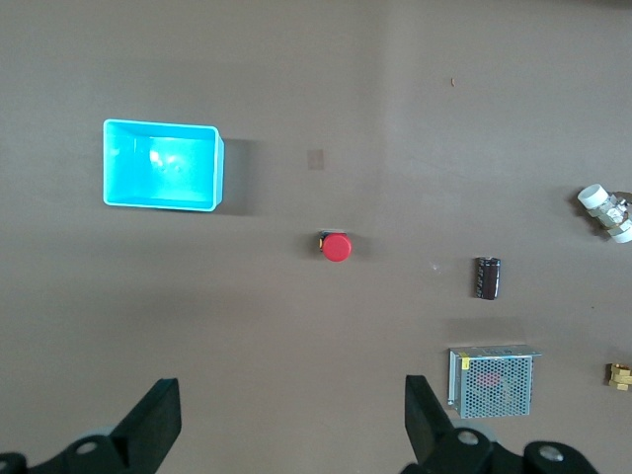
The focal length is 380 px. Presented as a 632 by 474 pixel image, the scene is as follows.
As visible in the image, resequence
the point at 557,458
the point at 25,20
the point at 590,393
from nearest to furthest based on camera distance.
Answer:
1. the point at 557,458
2. the point at 25,20
3. the point at 590,393

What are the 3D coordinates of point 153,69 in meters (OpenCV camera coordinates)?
(-0.236, -0.245, 0.542)

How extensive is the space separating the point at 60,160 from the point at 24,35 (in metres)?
0.17

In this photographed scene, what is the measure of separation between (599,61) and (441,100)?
0.24 metres

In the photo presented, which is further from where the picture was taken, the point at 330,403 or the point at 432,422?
the point at 330,403

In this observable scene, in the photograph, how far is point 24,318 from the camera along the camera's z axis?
1.901 feet

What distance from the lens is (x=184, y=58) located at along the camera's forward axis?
0.54m

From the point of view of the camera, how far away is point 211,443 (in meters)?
0.62

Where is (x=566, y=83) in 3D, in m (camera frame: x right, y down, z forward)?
(0.369, -0.235, 0.565)

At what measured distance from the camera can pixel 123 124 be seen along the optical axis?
49.3 centimetres

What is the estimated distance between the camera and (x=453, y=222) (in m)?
0.59

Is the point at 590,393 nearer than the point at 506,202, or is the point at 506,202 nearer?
the point at 506,202

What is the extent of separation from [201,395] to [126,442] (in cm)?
54.4

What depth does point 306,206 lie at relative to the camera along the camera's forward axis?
57.5cm

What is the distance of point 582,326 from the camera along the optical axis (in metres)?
0.61

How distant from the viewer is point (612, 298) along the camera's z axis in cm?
61.1

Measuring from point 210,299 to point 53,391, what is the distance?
0.29 m

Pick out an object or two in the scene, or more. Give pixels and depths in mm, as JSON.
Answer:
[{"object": "cyan box", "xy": [160, 166], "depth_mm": 560}, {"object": "red button", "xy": [336, 246], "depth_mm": 510}]
